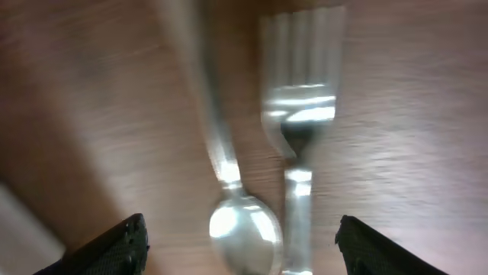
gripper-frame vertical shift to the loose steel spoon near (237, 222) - 4.7 cm down
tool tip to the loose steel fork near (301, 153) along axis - 4.3 cm
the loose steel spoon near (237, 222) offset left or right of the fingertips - 0.3 cm to the left
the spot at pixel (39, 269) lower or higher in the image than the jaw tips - lower
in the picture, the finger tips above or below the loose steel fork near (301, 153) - below
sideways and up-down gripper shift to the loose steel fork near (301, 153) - 3.1 cm to the right, 0.9 cm up
